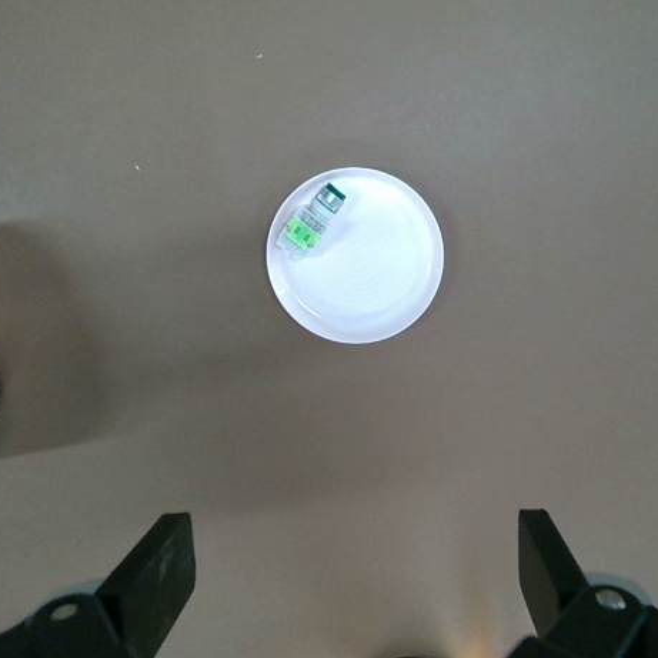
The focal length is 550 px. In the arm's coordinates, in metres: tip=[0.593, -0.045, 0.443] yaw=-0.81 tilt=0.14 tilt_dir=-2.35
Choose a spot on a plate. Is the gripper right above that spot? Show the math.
Plate: at (366, 283)
Spot straight below the gripper: (376, 272)
Error right in the picture ≈ -0.010 m
Error up in the picture ≈ -0.012 m
Picture right, in the arm's axes = (cos(yaw), sin(yaw)) = (cos(-0.81), sin(-0.81)) = (0.689, -0.724)
Picture up, in the arm's axes = (-sin(yaw), cos(yaw)) = (0.724, 0.689)
Move = error right × picture right + error up × picture up = -0.010 × (0.689, -0.724) + (-0.012) × (0.724, 0.689) = (-0.016, -0.001) m
Goal = tip + move = (0.593, -0.045) + (-0.016, -0.001) = (0.577, -0.046) m
Distance to move = √((-0.016)² + (-0.001)²) = 0.016 m
Lined up (within 0.02 m)? 0.016 < 0.02, so yes
